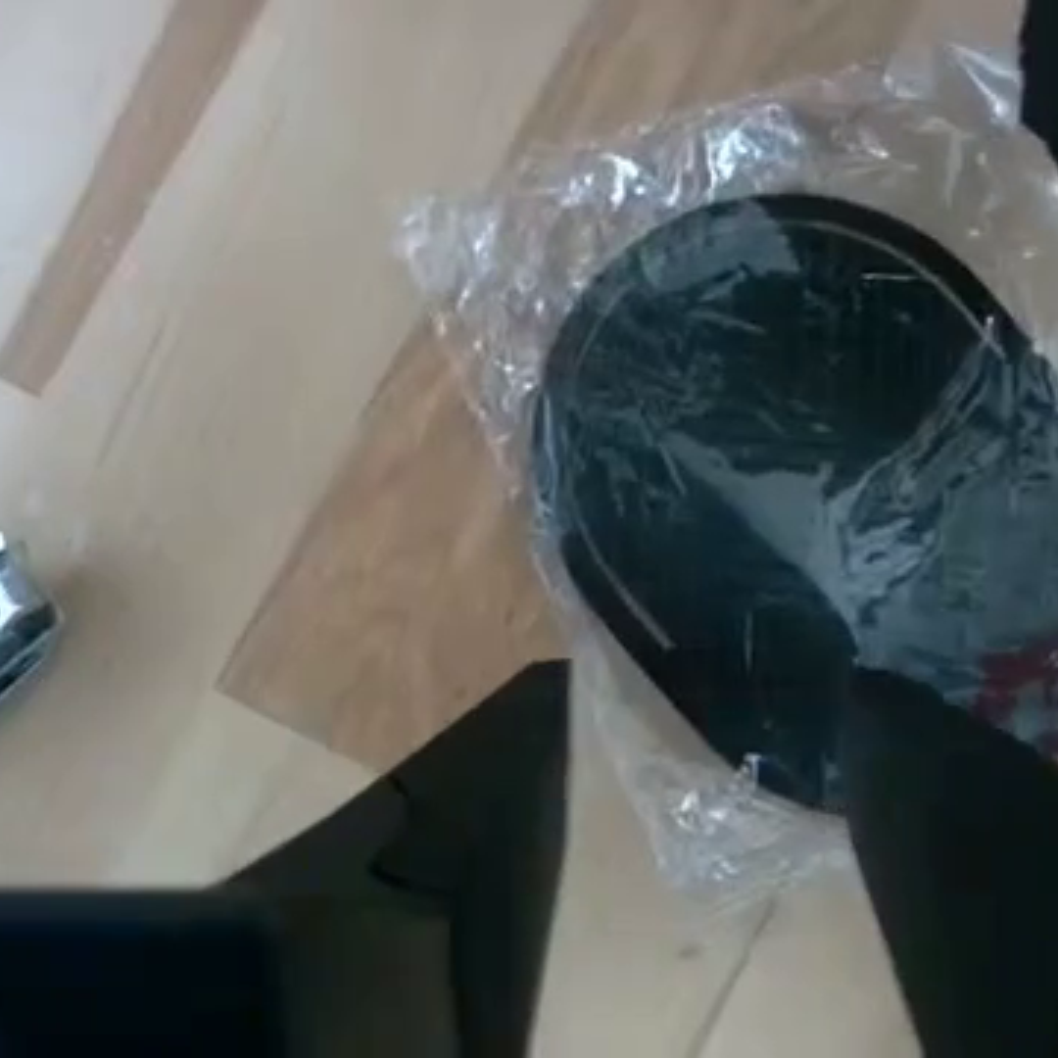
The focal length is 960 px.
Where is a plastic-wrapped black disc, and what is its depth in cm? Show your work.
Location: (833, 495)
Edges: (645, 668), (1031, 346)
Size in pixels = sqrt((1031 - 645)^2 + (668 - 346)^2) = 503 px
Actual size: about 7.7 cm
Depth = focal length * actual size / size in pixels = 960 * 7.7 / 503 = 14.7 cm
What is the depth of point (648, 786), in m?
0.143
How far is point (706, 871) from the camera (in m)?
0.143
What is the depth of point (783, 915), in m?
0.143
